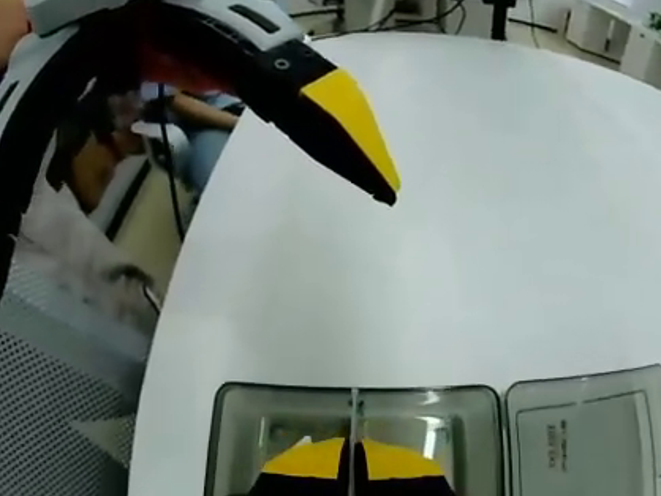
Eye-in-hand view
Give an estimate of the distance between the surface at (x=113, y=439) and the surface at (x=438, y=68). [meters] 0.527 m.
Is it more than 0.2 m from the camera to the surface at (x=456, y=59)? Yep.
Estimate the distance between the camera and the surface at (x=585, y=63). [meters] 0.460 m.
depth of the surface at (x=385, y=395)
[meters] 0.118 m.
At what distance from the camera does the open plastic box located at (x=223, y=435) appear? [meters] 0.116 m.
